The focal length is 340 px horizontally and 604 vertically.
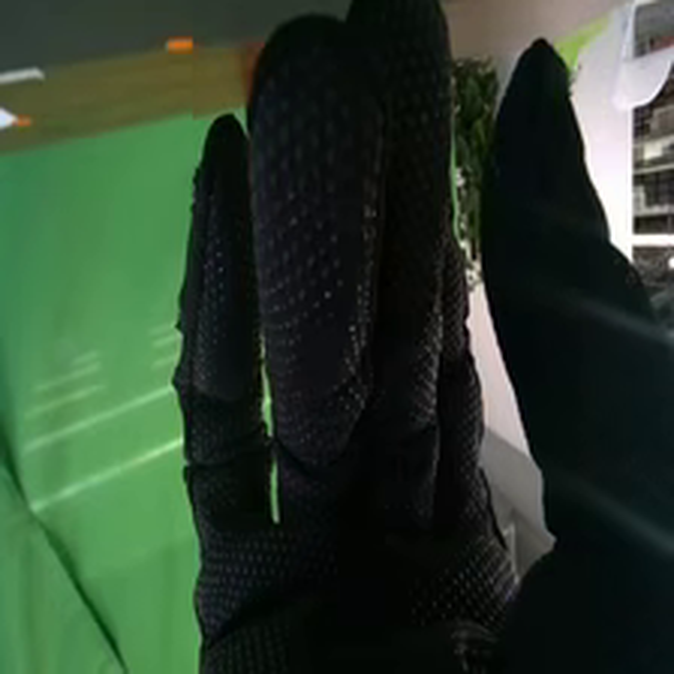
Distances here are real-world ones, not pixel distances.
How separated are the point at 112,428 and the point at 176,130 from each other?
0.589 metres

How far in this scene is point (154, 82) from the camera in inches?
10.76

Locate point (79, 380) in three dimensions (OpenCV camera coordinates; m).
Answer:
(-0.827, 0.081, 1.068)

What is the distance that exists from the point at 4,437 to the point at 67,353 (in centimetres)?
21.3

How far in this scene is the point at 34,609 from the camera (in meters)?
1.068

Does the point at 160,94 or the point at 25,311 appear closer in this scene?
the point at 160,94

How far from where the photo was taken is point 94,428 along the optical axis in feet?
3.595

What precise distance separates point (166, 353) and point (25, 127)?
0.952m

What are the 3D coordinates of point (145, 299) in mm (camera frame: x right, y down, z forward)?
(-638, -66, 1110)

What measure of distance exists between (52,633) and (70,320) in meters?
0.577

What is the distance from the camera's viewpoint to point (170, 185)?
3.613ft

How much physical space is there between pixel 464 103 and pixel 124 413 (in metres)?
2.479

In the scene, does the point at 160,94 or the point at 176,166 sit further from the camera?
the point at 176,166

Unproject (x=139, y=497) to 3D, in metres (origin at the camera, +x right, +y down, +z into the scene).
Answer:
(-0.693, 0.317, 1.167)

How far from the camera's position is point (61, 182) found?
3.309 ft

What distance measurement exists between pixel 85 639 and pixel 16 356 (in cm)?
56.2

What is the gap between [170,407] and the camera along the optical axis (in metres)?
1.175

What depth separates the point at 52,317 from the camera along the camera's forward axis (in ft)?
3.369

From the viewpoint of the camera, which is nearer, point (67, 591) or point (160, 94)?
point (160, 94)

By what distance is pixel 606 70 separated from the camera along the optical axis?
2.341 metres

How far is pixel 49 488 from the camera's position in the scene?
1.063 m
